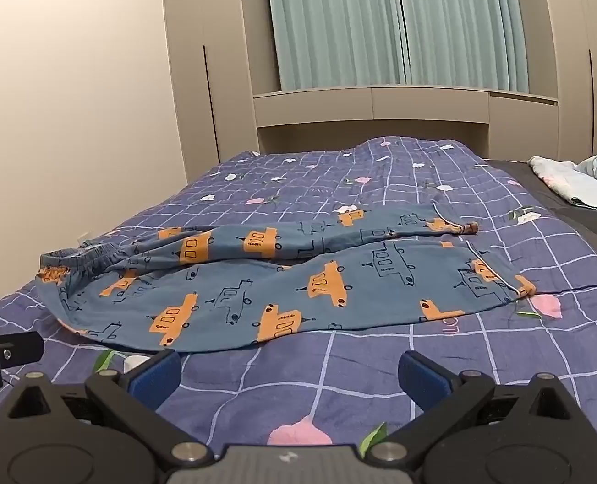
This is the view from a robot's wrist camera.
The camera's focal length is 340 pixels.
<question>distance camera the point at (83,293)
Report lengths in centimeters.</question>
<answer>It's about 43.1 centimeters away.</answer>
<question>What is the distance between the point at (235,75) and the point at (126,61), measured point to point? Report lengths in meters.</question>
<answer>The distance is about 0.678 meters.</answer>
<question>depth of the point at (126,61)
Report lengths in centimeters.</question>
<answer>Looks like 159.6 centimeters.</answer>
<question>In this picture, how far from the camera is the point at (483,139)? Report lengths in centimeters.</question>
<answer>About 171.9 centimeters.</answer>
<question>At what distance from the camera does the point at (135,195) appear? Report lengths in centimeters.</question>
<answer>177.7 centimeters from the camera.</answer>
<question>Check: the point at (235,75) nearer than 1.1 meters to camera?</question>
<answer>No.</answer>
